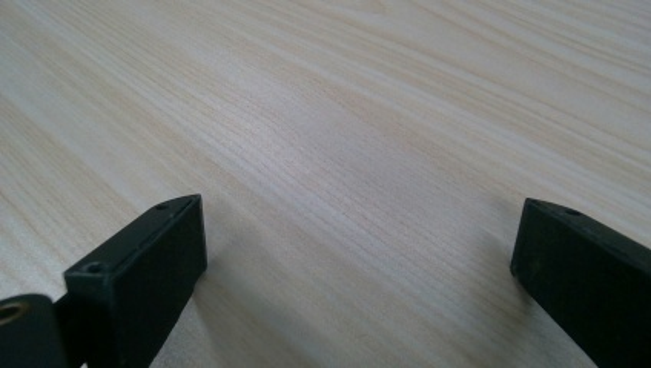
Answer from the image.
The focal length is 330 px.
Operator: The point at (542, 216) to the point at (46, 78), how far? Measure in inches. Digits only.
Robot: 7.0
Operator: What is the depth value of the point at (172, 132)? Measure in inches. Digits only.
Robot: 4.7
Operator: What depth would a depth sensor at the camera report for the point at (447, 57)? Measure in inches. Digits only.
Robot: 5.4
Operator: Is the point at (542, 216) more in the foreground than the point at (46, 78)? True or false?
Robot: True
